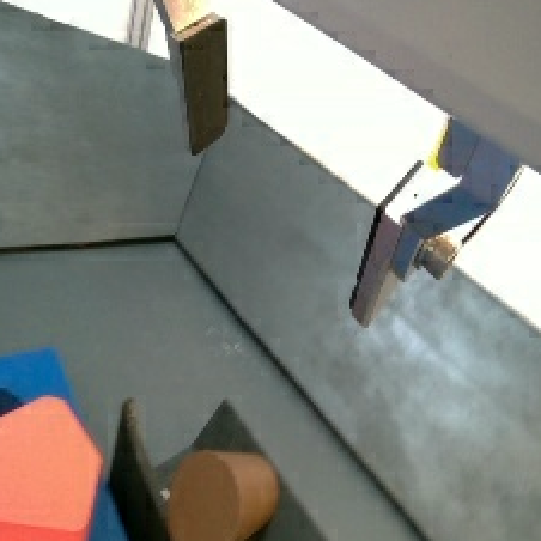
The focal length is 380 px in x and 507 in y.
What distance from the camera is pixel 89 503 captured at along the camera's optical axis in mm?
145

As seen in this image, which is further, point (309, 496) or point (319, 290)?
point (319, 290)

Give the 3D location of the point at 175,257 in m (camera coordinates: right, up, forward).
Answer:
(-0.132, 0.014, 0.520)

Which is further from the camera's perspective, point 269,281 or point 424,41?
point 269,281

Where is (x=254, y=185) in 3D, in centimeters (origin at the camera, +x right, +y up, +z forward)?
(-2.3, 9.3, 55.0)

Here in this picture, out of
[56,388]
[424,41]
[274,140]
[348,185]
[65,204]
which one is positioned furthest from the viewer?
[274,140]

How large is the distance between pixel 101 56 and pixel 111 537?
45.0 centimetres

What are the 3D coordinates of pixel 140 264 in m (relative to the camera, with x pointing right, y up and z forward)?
(-0.167, 0.006, 0.474)

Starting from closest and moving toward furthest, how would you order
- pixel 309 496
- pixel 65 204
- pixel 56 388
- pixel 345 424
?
pixel 56 388, pixel 309 496, pixel 345 424, pixel 65 204

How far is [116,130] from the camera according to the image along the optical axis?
486 millimetres

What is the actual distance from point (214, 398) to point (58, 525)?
230 mm

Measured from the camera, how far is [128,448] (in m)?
0.220

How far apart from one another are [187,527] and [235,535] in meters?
0.025

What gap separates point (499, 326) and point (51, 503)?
0.420 metres

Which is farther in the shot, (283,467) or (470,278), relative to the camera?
(470,278)

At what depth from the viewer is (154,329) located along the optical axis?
1.307ft

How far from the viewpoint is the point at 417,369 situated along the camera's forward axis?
398 mm

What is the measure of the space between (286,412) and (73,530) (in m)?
0.274

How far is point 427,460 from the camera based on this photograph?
1.188ft

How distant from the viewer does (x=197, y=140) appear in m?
0.143

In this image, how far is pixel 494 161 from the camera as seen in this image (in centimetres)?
8.7

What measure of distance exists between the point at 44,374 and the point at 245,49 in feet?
2.021

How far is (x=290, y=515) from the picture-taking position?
268 millimetres
